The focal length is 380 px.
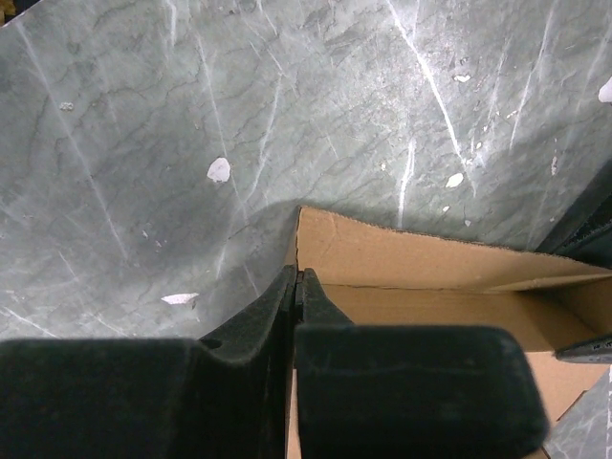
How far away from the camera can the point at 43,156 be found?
133mm

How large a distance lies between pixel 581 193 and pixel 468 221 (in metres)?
0.065

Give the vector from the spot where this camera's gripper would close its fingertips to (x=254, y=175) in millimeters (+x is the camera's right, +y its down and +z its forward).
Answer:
(-21, -38, 4)

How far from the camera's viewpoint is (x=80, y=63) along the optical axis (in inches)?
4.70

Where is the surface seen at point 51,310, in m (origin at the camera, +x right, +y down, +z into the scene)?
(-0.120, 0.038, 0.171)

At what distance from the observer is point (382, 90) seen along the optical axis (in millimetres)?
144

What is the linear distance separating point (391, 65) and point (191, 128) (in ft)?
0.255

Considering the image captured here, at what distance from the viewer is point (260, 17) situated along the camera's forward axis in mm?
122

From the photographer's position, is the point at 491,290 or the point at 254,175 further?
the point at 491,290

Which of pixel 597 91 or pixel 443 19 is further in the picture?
pixel 597 91

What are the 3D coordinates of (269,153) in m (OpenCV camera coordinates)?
(-0.017, -0.029, 0.149)

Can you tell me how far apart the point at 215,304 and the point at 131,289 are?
0.040 metres

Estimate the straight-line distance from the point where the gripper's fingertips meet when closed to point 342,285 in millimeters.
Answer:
43

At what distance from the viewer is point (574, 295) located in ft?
0.685

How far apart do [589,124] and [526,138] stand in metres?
0.032

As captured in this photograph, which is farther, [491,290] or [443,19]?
[491,290]

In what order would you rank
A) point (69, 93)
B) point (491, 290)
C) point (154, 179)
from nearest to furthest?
point (69, 93) < point (154, 179) < point (491, 290)

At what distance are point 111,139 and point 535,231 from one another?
0.210 metres

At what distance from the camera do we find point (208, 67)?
0.418ft

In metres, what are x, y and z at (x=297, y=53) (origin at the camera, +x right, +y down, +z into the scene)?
(-0.005, -0.061, 0.131)

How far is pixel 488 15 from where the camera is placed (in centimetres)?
13.6

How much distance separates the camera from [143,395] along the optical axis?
0.030 m

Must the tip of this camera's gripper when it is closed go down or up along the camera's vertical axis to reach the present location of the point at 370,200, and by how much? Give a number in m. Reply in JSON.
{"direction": "up", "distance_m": 0.029}

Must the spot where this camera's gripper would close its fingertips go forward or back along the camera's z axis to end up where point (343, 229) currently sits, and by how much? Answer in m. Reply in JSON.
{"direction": "forward", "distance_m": 0.020}

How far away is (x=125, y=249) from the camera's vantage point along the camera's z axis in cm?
16.1

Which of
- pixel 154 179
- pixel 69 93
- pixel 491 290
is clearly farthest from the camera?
pixel 491 290

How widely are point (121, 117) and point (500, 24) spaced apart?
0.466 feet
